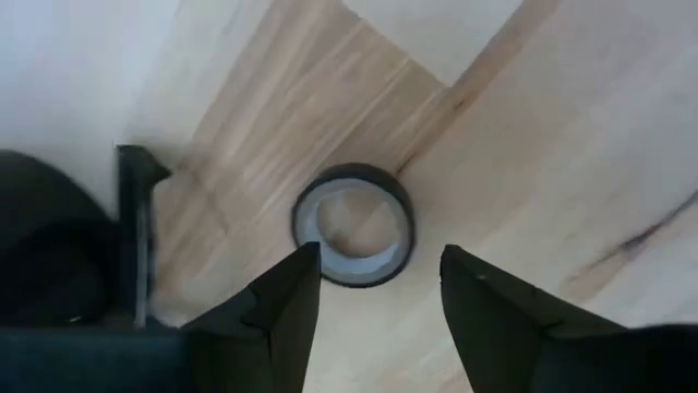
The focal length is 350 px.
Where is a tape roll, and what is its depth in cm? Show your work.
Position in the image: (364, 272)
Edges: (317, 177), (398, 273)
Apparent size = √((398 − 317)² + (273 − 177)²) = 126 px
True size ≈ 4.4 cm
Depth = focal length × true size / apparent size = 350 × 4.4 / 126 = 12.2 cm
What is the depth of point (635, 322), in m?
0.126
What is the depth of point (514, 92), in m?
0.108
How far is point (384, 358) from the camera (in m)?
0.150
